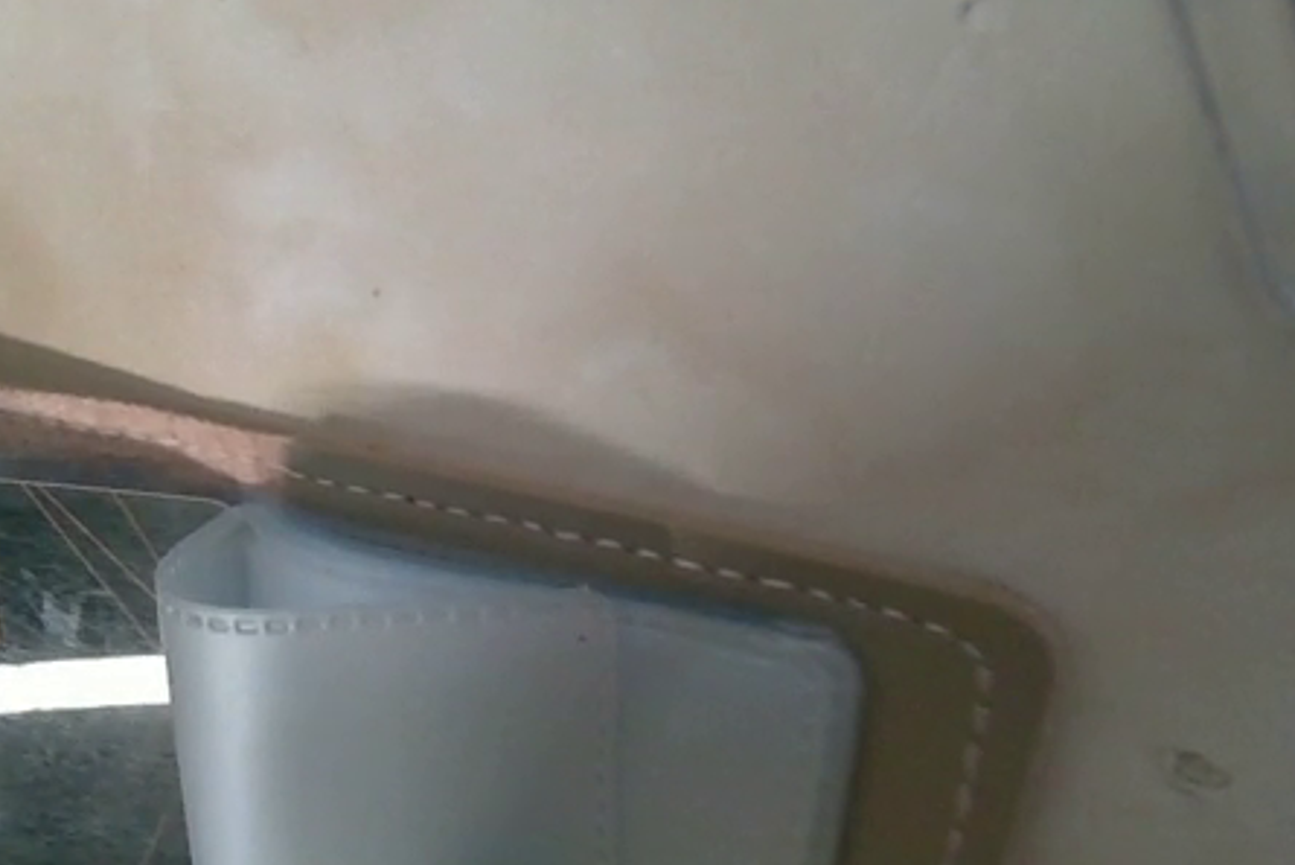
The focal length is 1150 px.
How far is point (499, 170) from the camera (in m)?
0.080
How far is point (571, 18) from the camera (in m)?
0.074
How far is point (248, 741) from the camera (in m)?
0.094
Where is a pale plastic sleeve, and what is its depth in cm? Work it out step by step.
Position in the image: (400, 764)
Edges: (179, 760), (851, 770)
Apparent span = √((851 - 179)² + (770 - 760)²) = 672 px
Physical span ≈ 5.5 cm
Distance from the camera = focal length · physical span / apparent span = 1150 · 5.5 / 672 = 9.4 cm
